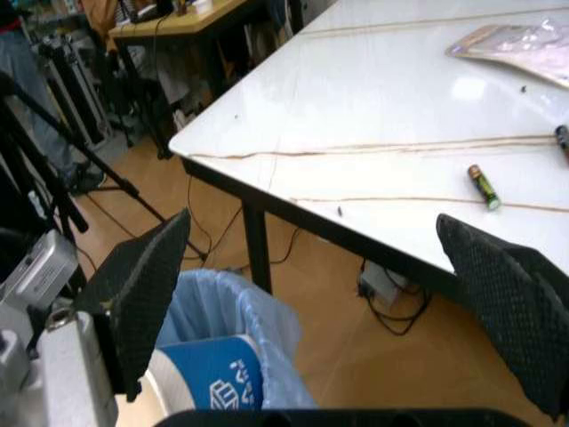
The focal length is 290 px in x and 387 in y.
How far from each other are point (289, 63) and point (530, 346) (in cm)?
57.7

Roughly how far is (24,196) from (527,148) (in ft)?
3.505

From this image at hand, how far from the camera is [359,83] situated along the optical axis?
0.463 metres

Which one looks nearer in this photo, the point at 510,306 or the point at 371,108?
the point at 510,306

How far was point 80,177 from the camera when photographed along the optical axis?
7.649 feet

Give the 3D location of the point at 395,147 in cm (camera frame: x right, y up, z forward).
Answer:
(13.3, 5.8, 33.9)

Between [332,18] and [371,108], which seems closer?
[371,108]

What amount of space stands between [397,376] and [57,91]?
9.623 feet

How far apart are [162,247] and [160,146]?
226.0 cm

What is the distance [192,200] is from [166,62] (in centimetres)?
74.1

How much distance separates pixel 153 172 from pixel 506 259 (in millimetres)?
2267

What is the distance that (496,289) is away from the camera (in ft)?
0.288

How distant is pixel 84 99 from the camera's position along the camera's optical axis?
247.3 centimetres

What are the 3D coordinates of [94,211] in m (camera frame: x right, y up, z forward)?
(-1.300, 0.009, 1.981)

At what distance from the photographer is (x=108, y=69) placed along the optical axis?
2.001 metres

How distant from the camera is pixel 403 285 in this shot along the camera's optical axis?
1.071 meters

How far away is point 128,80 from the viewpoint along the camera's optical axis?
6.691 feet

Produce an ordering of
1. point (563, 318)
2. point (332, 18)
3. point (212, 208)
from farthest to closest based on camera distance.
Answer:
point (212, 208) > point (332, 18) > point (563, 318)

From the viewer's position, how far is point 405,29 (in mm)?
546

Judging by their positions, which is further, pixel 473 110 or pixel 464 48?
pixel 464 48

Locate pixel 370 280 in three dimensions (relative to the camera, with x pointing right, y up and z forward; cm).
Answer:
(33.6, -19.3, 109.8)

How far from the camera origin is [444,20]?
20.78 inches

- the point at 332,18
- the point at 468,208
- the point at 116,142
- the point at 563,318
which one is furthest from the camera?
the point at 116,142
